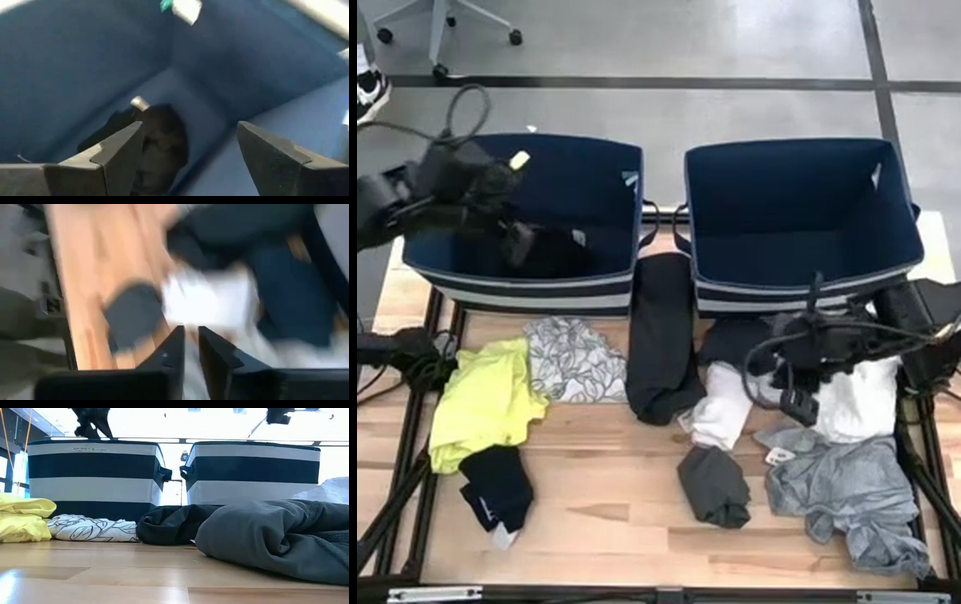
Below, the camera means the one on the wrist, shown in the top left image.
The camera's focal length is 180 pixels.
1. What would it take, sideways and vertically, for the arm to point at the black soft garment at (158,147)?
left: 4.0 centimeters, then down: 12.2 centimeters
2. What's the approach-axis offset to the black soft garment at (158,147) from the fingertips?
15.5 centimeters
